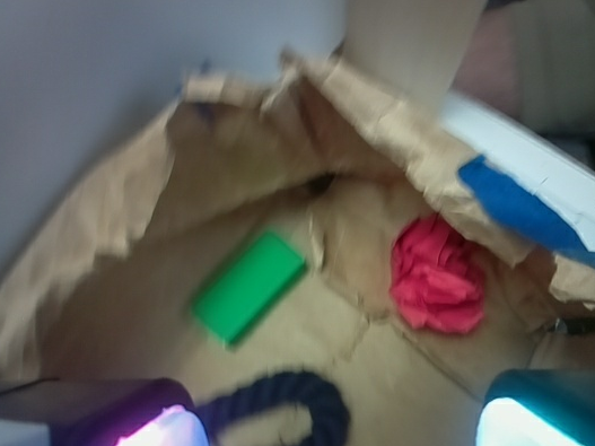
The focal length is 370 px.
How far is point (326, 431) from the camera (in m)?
0.180
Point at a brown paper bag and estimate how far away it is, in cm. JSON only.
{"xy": [123, 213], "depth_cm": 12.4}
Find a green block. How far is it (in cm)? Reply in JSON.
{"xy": [248, 287], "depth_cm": 20.1}
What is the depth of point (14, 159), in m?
0.111
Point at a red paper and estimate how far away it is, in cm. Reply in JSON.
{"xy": [439, 276], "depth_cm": 17.7}
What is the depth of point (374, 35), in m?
0.219
